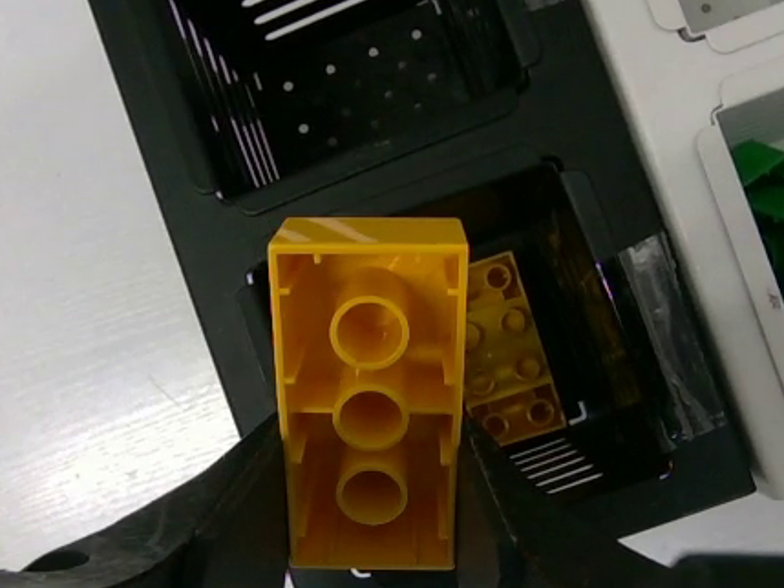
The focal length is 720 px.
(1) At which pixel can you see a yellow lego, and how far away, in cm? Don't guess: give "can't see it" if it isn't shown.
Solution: column 366, row 366, 12.4 cm
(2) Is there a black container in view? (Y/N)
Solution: Y
